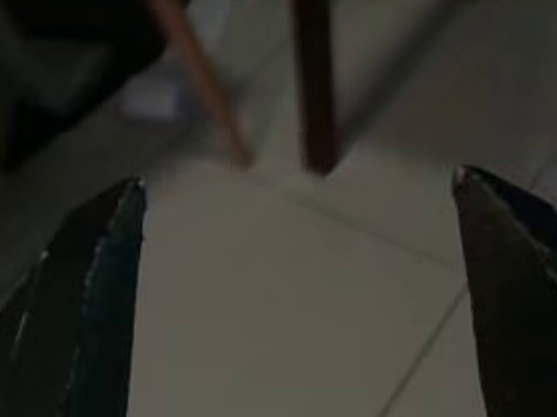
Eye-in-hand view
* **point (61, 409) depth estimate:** 7.3 cm
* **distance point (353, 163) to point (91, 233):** 110.4 cm
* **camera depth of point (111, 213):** 9.6 cm
